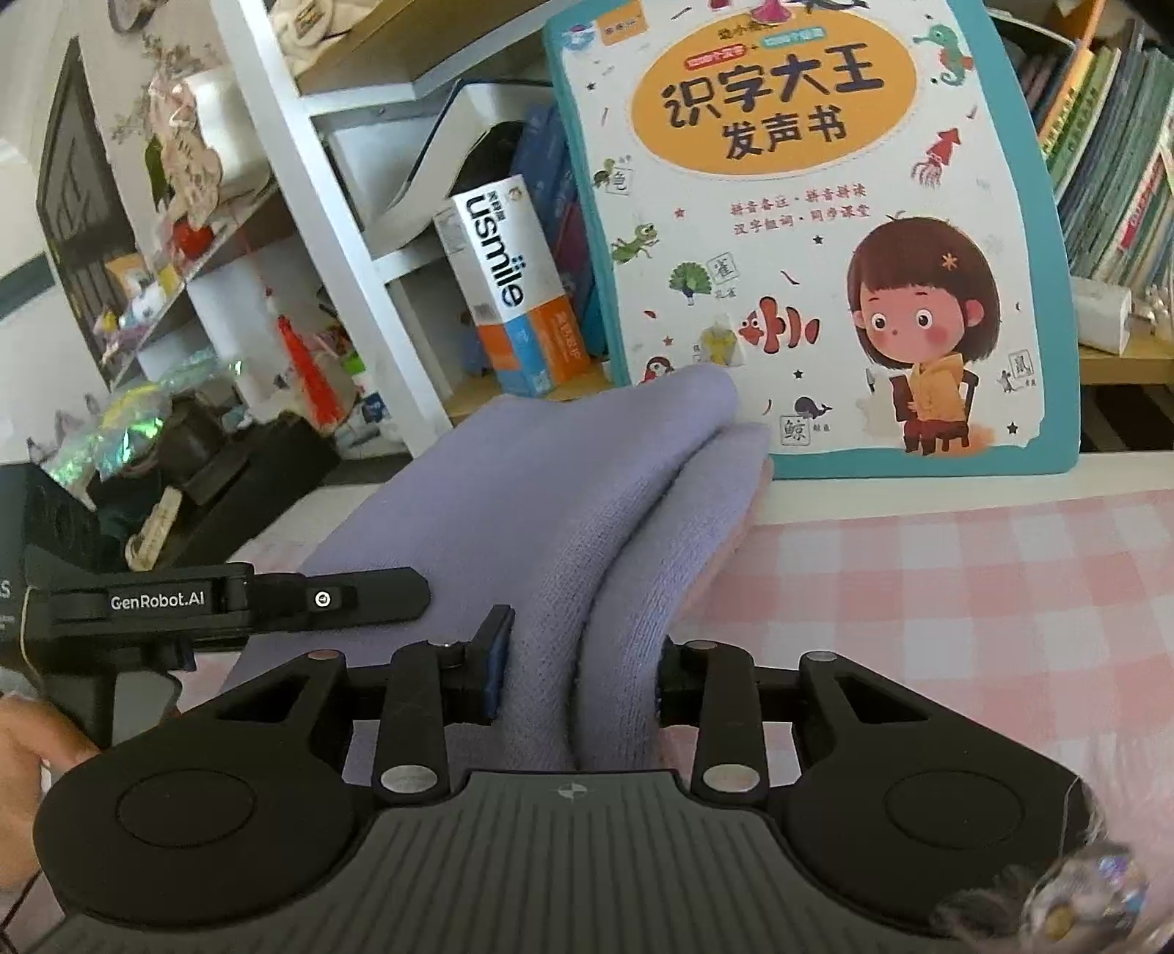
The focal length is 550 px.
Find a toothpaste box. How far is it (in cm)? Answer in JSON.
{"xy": [491, 230], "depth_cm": 31.4}
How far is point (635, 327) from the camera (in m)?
0.281
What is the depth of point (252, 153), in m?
0.347
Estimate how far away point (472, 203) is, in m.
0.303
